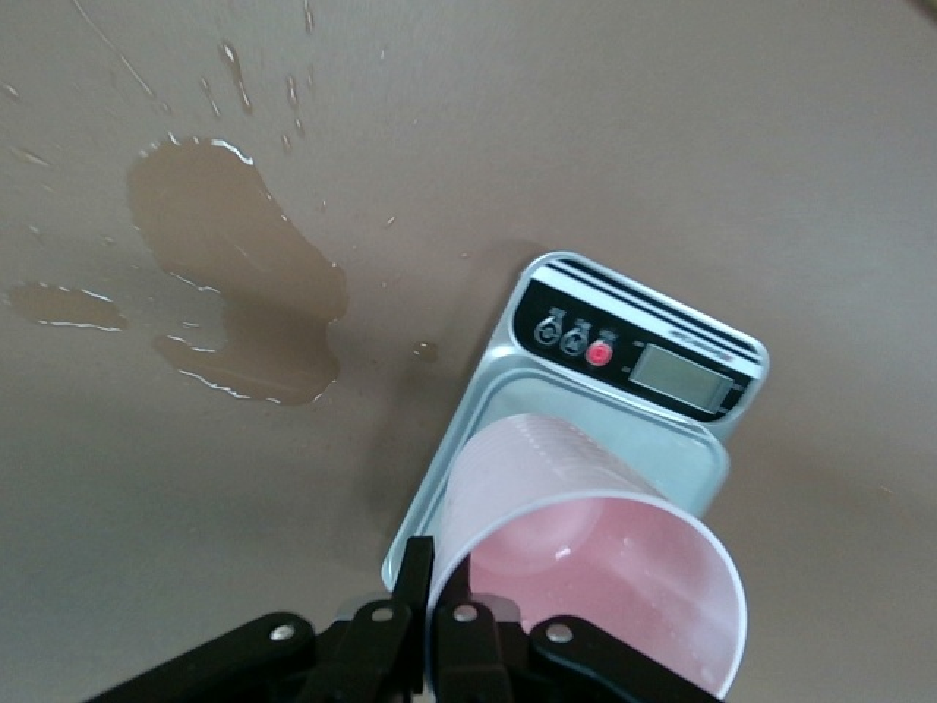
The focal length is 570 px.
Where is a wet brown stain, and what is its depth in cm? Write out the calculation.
Location: (210, 220)
Opposite edges: (219, 140), (264, 398)
Size in pixels = √((264 − 219)² + (398 − 140)²) = 262 px
Real size ≈ 11.9 cm
Distance = focal length × real size ÷ size in pixels = 570 × 11.9 ÷ 262 = 25.9 cm
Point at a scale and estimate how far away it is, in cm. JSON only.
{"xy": [593, 350], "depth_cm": 27.4}
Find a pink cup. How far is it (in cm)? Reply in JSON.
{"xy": [567, 535], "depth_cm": 22.1}
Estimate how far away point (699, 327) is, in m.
0.285
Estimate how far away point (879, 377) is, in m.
0.342
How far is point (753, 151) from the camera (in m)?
0.277
